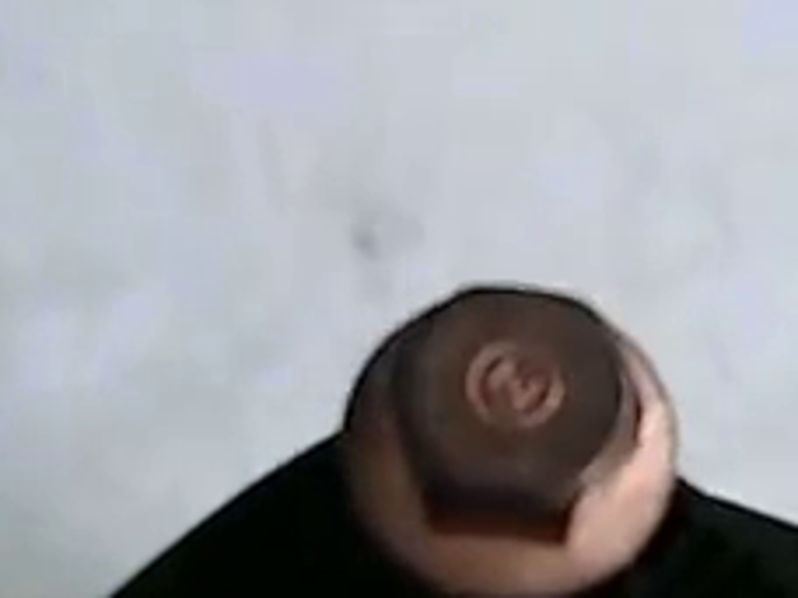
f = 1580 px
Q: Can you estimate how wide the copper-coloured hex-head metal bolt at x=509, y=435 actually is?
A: 23 mm
